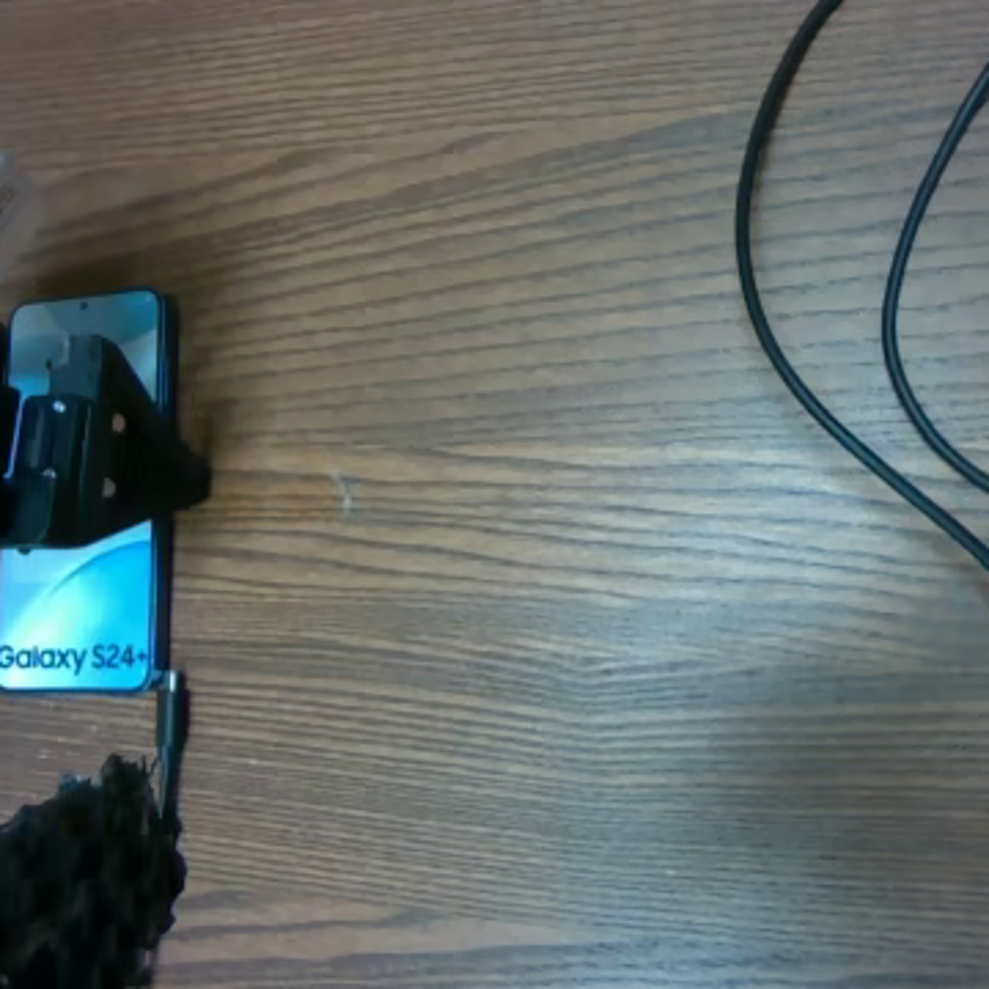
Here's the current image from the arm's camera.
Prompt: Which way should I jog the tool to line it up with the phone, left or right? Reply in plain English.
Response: For the phone, it's left.

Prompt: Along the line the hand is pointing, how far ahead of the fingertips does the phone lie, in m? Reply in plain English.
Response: Looks like 0.216m.

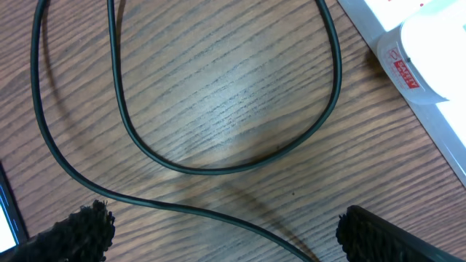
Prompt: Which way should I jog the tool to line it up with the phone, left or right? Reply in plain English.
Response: For the phone, it's left.

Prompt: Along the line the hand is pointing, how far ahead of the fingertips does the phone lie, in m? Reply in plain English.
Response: Looks like 0.058m.

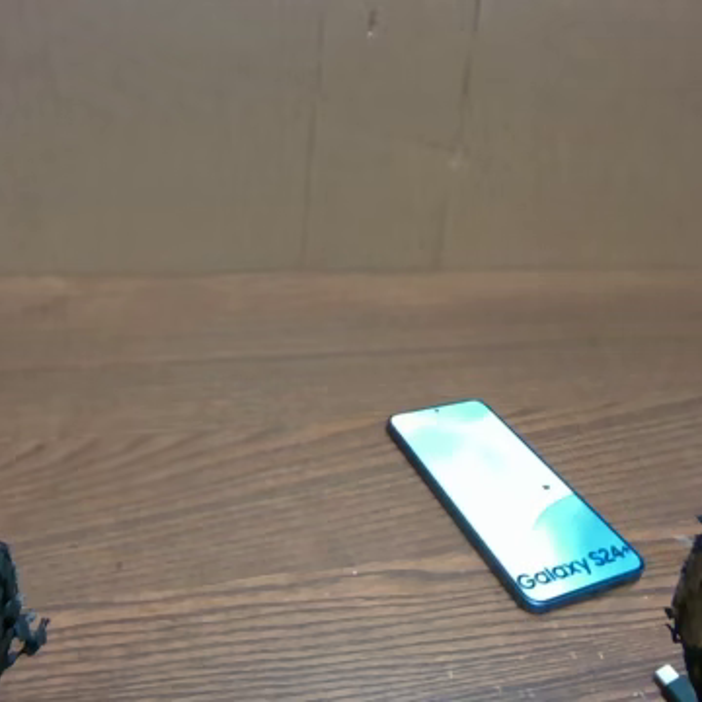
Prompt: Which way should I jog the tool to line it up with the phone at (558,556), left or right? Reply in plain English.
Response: For the phone, it's right.

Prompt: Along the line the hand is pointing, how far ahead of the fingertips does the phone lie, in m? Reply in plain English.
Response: Looks like 0.173m.

